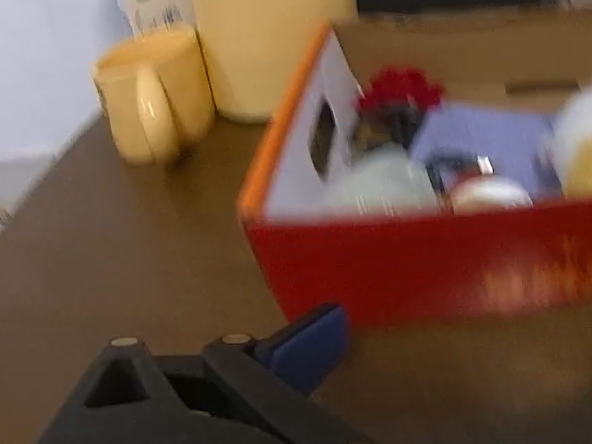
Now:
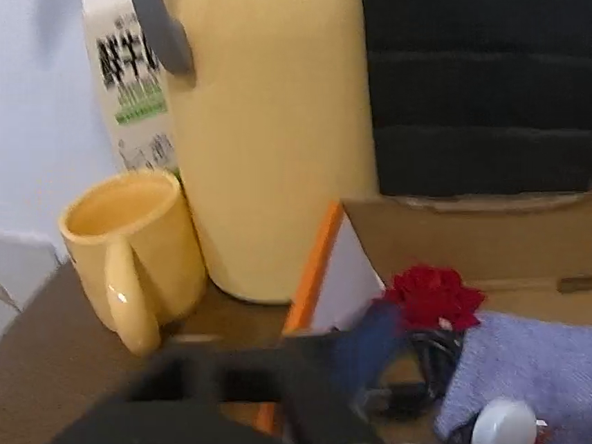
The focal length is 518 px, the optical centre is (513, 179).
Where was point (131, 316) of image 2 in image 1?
[159, 125]
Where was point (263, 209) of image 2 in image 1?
[267, 35]
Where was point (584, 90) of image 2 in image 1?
out of view
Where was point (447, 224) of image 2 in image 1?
[414, 37]
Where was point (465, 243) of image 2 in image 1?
[429, 54]
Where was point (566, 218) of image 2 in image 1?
[509, 30]
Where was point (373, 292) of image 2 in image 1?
[355, 96]
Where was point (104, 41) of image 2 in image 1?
out of view
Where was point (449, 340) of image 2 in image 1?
[414, 112]
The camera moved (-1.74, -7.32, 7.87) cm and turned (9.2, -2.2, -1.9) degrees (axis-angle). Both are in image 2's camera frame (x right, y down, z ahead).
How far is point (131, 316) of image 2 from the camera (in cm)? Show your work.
Same point in image 1: (159, 125)
Lens distortion: too large to triangulate
Depth ≈ 21.7 cm
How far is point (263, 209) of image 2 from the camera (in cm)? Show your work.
Same point in image 1: (267, 35)
Lens distortion: too large to triangulate
Depth ≈ 28.1 cm
